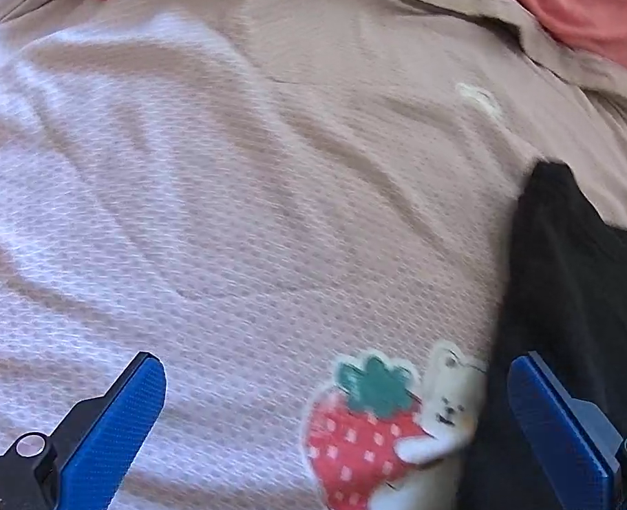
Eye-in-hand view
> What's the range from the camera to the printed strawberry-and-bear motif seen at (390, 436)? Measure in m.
0.151 meters
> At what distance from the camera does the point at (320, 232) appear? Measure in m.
0.182 meters
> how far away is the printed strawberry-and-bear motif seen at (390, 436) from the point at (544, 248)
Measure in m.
0.123 meters
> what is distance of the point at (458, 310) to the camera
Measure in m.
0.184 meters
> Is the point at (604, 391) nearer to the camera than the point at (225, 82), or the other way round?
the point at (604, 391)
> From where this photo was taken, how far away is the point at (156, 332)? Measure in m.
0.146 meters
